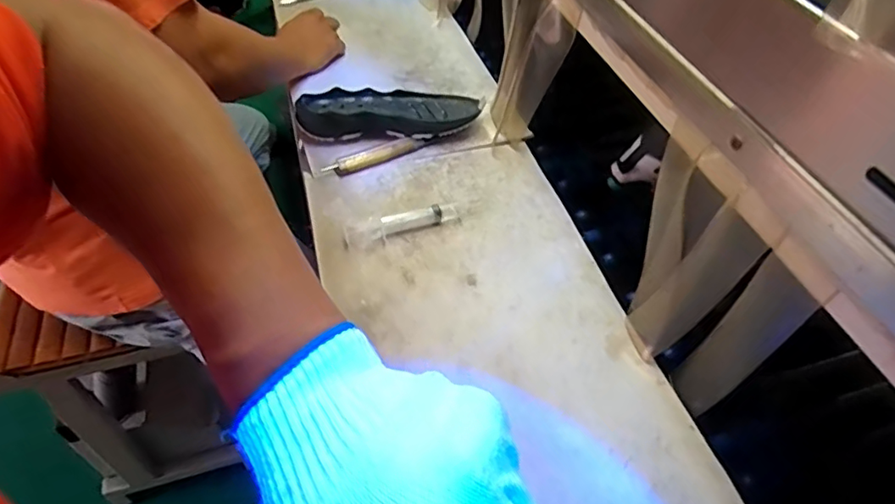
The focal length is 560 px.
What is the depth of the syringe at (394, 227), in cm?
64.3
